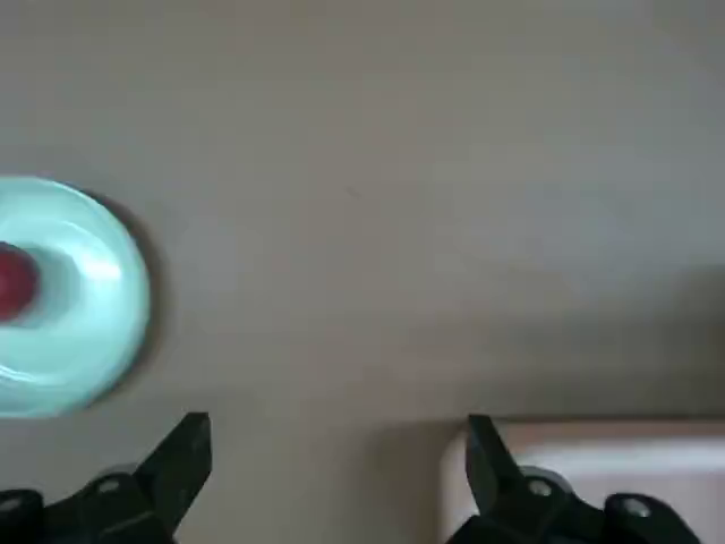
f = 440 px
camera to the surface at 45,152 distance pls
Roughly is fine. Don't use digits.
Fifteen inches.
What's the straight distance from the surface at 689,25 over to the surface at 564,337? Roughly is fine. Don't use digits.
Thirteen inches.
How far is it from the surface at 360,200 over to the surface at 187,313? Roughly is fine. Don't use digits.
Seven inches.
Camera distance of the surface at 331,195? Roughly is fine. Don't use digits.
Sixteen inches.
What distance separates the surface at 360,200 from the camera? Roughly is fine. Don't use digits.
Sixteen inches.
